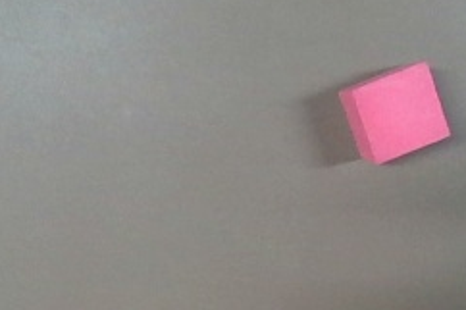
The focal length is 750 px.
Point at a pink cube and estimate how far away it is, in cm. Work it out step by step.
Pixel: (395, 114)
Opposite edges: (353, 129), (438, 98)
Size in the image = sqrt((438 - 353)**2 + (129 - 98)**2) = 90 px
Physical size ~ 6.6 cm
Depth = focal length * physical size / size in the image = 750 * 6.6 / 90 = 55.0 cm
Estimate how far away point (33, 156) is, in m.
0.617
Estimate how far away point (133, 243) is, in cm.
63.2
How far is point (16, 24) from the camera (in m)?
0.595
